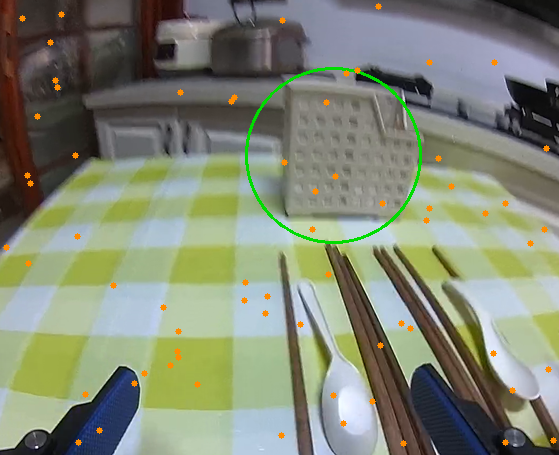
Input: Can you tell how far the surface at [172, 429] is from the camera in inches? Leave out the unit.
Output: 6.2
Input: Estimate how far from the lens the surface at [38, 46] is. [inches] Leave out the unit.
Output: 30.8
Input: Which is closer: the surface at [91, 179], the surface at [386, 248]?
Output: surface at [386, 248]
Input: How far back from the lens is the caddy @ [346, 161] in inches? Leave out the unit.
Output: 13.4
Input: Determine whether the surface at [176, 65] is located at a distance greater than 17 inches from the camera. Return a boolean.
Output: true
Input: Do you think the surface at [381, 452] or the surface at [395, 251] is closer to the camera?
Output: surface at [381, 452]
